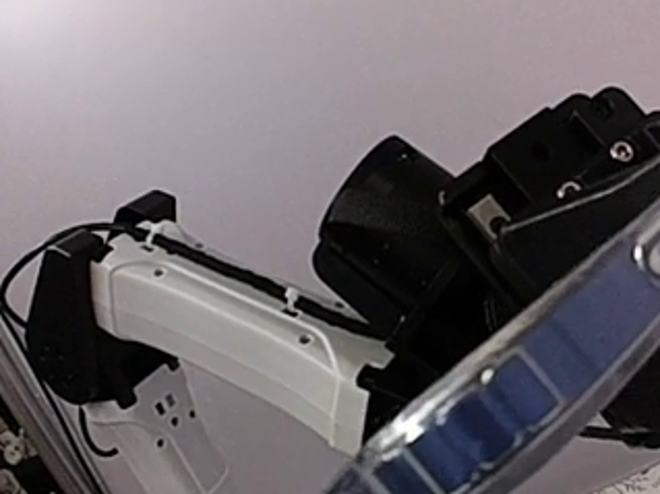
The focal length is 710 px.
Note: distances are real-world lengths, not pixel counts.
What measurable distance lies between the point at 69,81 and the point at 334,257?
0.48 metres

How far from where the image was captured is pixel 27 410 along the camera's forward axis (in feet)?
2.43

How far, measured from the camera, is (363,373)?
31.5cm

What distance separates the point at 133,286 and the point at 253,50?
326 mm

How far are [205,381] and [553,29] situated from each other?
1.587 ft

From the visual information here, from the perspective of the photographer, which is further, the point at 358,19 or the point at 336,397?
the point at 358,19

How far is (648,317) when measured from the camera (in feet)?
0.20

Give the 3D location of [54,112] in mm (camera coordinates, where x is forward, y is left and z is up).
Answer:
(674, 282, 133)

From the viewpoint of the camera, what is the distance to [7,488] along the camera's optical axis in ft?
4.18

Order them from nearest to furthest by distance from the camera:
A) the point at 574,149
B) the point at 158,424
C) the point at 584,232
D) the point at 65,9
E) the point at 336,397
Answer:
the point at 584,232 < the point at 574,149 < the point at 336,397 < the point at 158,424 < the point at 65,9

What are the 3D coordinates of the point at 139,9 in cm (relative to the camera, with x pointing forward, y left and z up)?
(63.7, 18.7, 22.4)

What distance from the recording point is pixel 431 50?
61.2 cm

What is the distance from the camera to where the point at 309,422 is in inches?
13.30

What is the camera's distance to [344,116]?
0.64 meters

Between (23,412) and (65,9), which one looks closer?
(65,9)

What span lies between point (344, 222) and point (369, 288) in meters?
0.03

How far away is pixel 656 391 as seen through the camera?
0.572ft

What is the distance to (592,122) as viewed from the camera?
197 mm

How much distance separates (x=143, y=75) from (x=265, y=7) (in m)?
0.14

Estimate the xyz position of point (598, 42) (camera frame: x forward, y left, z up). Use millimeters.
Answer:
(588, -240, 188)

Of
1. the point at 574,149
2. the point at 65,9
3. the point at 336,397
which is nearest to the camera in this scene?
the point at 574,149

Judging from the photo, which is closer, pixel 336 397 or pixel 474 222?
pixel 474 222

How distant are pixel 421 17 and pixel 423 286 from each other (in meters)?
0.40
